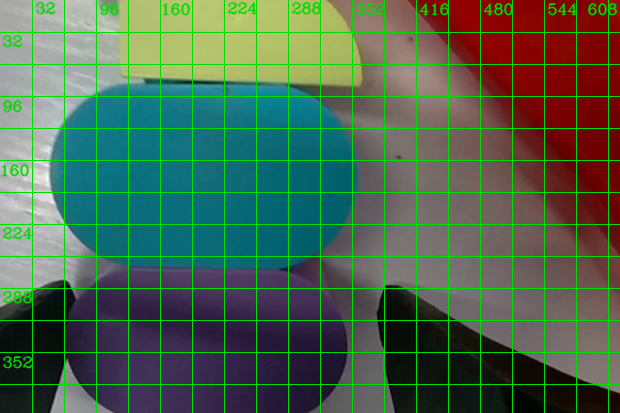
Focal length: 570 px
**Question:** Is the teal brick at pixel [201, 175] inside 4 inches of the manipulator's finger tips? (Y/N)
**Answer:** Y.

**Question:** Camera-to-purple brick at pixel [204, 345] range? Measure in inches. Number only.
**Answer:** 4.9

